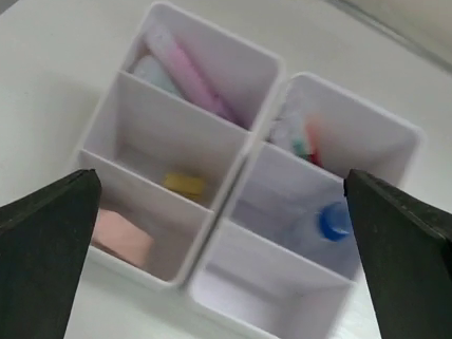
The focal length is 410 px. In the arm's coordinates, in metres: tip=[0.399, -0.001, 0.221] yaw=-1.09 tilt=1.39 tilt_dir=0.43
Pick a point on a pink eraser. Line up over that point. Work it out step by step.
Pink eraser: pixel (121, 236)
Spot straight below the gripper: (171, 273)
Offset right in the image ≈ -0.038 m
Offset up in the image ≈ 0.014 m
Image right, in the arm's axes = (cos(yaw), sin(yaw)) = (cos(-1.09), sin(-1.09)) = (0.462, -0.887)
Image up, in the arm's axes = (-sin(yaw), cos(yaw)) = (0.887, 0.462)
Move = offset right × image right + offset up × image up = -0.038 × (0.462, -0.887) + 0.014 × (0.887, 0.462) = (-0.005, 0.040) m
Target = tip + move = (0.399, -0.001) + (-0.005, 0.040) = (0.394, 0.039) m
Distance to move = √((-0.005)² + 0.040²) = 0.040 m
Lined up before moving (within 0.02 m)? 0.040 ≥ 0.02, so no
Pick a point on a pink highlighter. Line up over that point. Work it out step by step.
Pink highlighter: pixel (185, 69)
Spot straight below the gripper: (171, 273)
Offset right in the image ≈ -0.008 m (measured parallel to the ground, though from here the point appears right of the landing spot)
Offset up in the image ≈ 0.119 m
Image right, in the arm's axes = (cos(yaw), sin(yaw)) = (cos(-1.09), sin(-1.09)) = (0.462, -0.887)
Image up, in the arm's axes = (-sin(yaw), cos(yaw)) = (0.887, 0.462)
Move = offset right × image right + offset up × image up = -0.008 × (0.462, -0.887) + 0.119 × (0.887, 0.462) = (0.102, 0.062) m
Target = tip + move = (0.399, -0.001) + (0.102, 0.062) = (0.501, 0.061) m
Distance to move = √(0.102² + 0.062²) = 0.119 m
Lined up before moving (within 0.02 m)? 0.119 ≥ 0.02, so no
